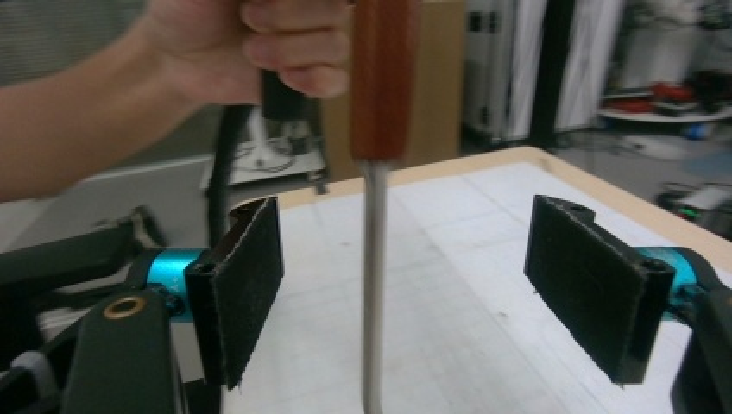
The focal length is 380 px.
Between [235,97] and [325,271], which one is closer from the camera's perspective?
[235,97]

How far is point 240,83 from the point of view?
20.7 centimetres

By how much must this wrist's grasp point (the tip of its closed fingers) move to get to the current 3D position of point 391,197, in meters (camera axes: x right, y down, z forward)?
(0.030, -0.020, 0.473)

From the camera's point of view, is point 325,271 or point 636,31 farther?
point 636,31

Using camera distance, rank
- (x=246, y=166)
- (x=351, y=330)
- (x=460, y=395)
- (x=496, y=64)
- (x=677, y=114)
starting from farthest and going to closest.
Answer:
(x=677, y=114), (x=246, y=166), (x=496, y=64), (x=351, y=330), (x=460, y=395)

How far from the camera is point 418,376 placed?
1.007 feet

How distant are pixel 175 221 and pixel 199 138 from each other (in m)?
0.919

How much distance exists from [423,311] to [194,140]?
2.711 m

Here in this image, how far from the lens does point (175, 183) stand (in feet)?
8.008

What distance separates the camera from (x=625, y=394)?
0.280 metres

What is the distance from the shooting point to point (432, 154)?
6.866ft

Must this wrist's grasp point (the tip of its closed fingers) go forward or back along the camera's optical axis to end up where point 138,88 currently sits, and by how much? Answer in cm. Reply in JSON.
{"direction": "forward", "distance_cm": 11.0}

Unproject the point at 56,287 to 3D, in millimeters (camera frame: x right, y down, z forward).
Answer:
(-356, 93, 428)

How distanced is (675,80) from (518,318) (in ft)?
10.259

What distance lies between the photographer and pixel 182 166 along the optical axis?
106.68 inches

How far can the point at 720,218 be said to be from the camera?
56.37 inches

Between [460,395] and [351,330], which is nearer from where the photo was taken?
[460,395]

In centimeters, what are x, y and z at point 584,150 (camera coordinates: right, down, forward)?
(134.1, -34.1, 229.0)

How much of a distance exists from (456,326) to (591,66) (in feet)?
8.014

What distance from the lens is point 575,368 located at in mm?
302

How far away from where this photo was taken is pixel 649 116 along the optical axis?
94.54 inches

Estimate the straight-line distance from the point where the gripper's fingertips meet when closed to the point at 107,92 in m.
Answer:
0.215

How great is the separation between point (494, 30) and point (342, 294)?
203.0cm

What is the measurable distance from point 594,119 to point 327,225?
8.812 feet

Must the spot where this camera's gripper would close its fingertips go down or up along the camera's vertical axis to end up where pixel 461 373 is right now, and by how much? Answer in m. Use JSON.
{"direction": "down", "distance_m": 0.131}

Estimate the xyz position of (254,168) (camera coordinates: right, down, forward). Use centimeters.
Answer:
(-65.2, -22.4, 220.2)

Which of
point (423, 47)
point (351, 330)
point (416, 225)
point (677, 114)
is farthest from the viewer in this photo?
point (677, 114)
